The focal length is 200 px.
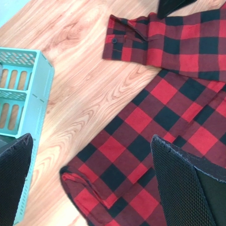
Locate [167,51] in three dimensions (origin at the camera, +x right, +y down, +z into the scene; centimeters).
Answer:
(11.2, -12.8, 43.6)

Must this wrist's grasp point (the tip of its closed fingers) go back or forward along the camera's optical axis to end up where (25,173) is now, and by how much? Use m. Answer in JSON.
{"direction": "back", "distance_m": 0.020}

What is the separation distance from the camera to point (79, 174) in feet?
1.285

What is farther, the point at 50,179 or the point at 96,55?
the point at 96,55

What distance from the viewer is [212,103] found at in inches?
16.49

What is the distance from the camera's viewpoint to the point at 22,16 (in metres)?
0.486

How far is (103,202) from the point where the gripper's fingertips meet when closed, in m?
0.282

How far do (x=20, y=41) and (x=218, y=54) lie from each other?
43.7 centimetres

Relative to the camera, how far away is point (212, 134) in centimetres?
40.9

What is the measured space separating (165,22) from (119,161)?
1.023 feet

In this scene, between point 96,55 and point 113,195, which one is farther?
point 96,55

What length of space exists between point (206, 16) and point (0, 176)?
0.495 meters

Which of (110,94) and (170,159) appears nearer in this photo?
(170,159)

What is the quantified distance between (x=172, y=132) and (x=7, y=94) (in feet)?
1.101

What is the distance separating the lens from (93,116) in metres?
0.428

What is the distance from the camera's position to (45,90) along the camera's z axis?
41.6 centimetres

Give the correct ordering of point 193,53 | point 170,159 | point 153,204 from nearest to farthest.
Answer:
point 170,159, point 153,204, point 193,53

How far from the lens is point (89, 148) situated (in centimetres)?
40.6

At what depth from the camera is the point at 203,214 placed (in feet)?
0.270

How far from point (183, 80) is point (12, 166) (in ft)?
1.271

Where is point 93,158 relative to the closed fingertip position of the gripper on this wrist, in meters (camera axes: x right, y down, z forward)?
(-0.023, 0.070, 0.253)

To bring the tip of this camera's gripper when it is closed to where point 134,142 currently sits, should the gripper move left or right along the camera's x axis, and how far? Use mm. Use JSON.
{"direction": "right", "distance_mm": 58}

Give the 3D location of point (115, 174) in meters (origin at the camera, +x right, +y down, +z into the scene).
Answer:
(0.005, 0.118, 0.396)

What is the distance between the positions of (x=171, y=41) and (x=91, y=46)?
17.3 centimetres

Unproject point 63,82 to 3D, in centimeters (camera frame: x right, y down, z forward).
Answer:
(-11.0, -6.9, 44.6)

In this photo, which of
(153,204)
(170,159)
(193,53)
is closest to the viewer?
(170,159)

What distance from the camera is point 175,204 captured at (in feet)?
0.355
